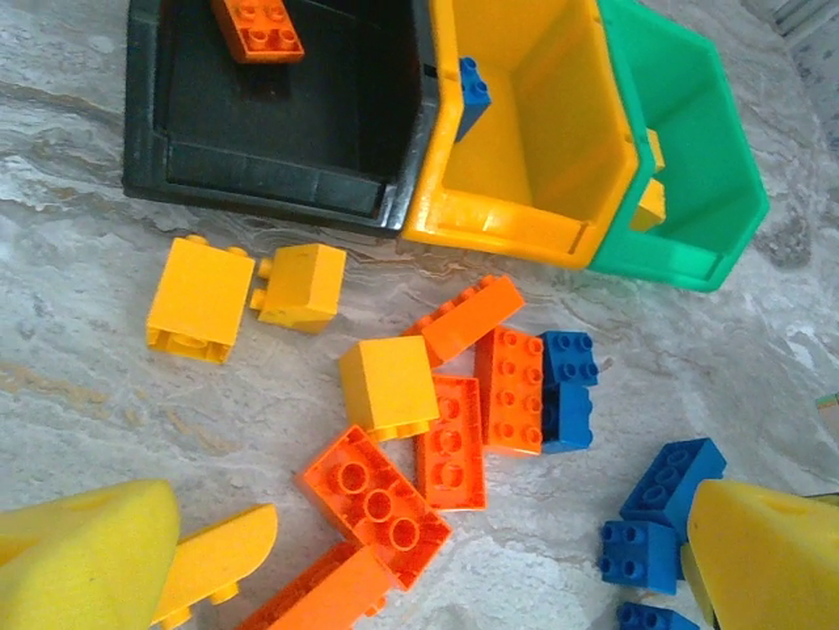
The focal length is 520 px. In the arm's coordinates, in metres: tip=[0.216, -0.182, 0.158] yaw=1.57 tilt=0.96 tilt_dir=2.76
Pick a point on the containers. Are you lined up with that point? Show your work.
Containers: pixel (497, 219)
Spot straight below the gripper: (287, 525)
Gap right in the picture ≈ 0.090 m
Gap up in the picture ≈ 0.149 m
Picture right, in the arm's axes = (cos(yaw), sin(yaw)) = (cos(1.57), sin(1.57)) = (0.001, 1.000)
Picture up, in the arm's axes = (-sin(yaw), cos(yaw)) = (-1.000, 0.001)
Move = gap right × picture right + gap up × picture up = 0.090 × (0.001, 1.000) + 0.149 × (-1.000, 0.001) = (-0.149, 0.090) m
Target = tip + move = (0.216, -0.182) + (-0.149, 0.090) = (0.067, -0.092) m
Length of the move = √((-0.149)² + 0.090²) = 0.174 m
Lined up (within 0.02 m)? 0.174 ≥ 0.02, so no
